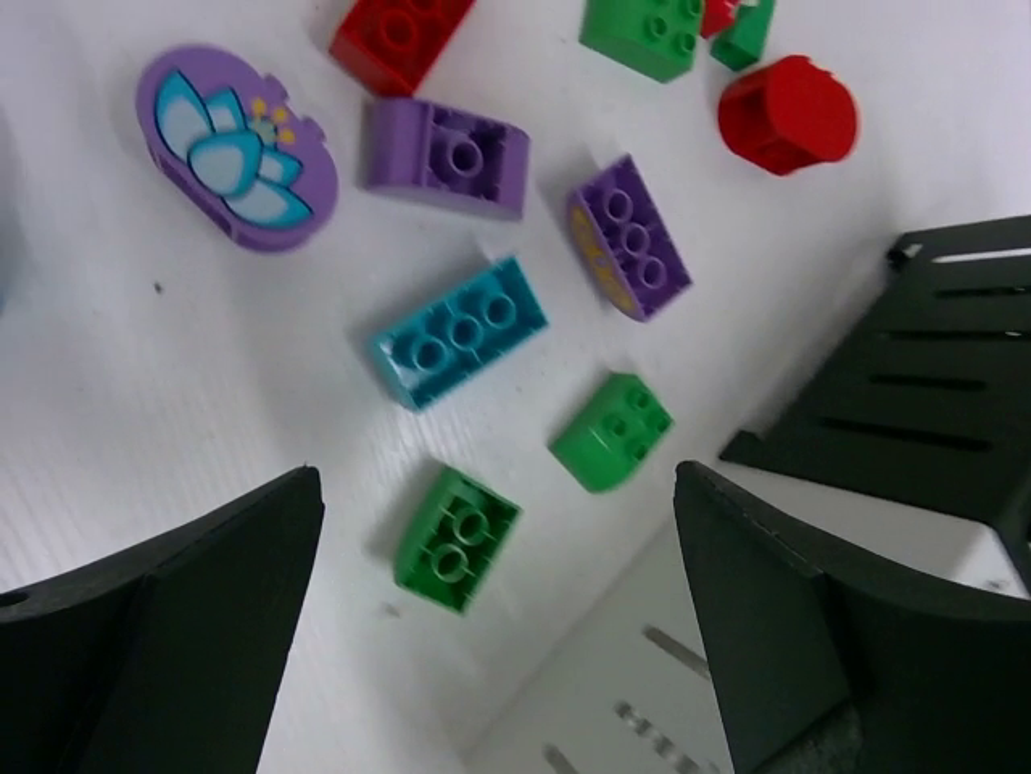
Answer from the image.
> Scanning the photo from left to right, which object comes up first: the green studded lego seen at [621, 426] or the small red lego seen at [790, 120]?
The green studded lego.
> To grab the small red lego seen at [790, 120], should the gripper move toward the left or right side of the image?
Right.
